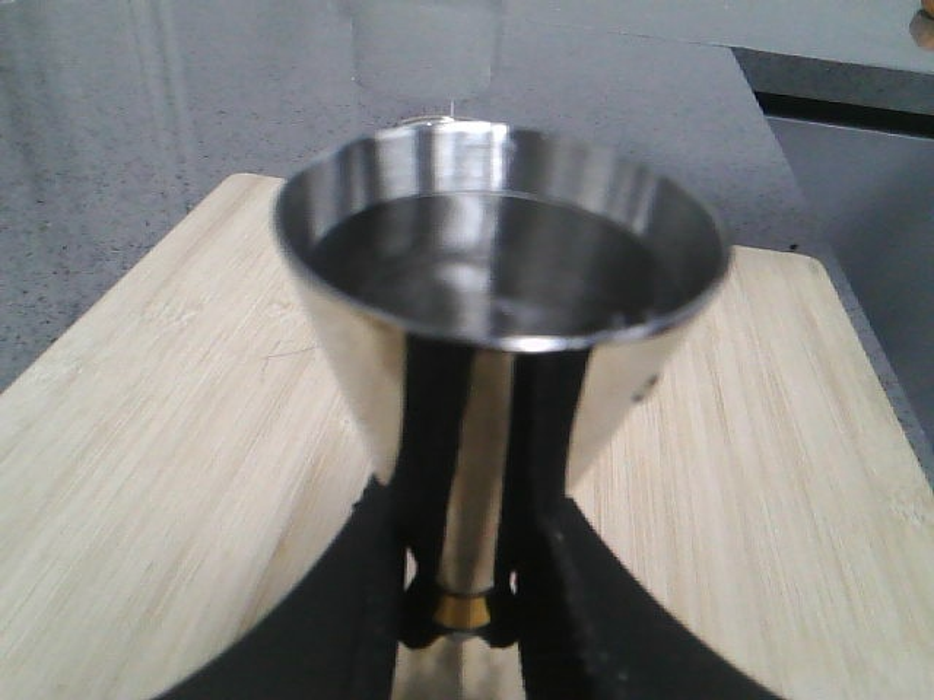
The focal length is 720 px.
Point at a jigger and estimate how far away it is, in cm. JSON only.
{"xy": [504, 280], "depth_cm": 10.8}
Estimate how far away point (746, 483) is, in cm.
21.1
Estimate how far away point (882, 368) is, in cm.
29.8
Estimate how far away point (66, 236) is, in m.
0.318
